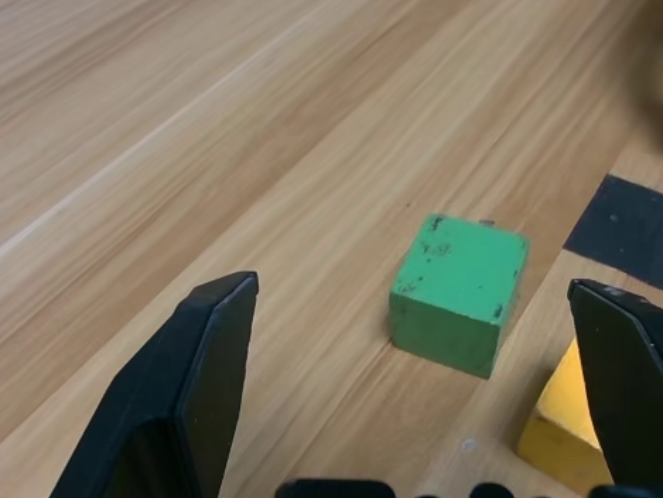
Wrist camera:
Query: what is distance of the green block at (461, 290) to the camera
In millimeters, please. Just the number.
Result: 188
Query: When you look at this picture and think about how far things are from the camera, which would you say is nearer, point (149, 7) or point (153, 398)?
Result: point (153, 398)
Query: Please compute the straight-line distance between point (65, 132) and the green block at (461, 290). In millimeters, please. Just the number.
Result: 268
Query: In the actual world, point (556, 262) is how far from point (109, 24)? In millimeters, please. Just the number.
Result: 360
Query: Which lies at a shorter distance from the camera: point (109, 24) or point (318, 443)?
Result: point (318, 443)
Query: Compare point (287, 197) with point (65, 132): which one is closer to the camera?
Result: point (287, 197)
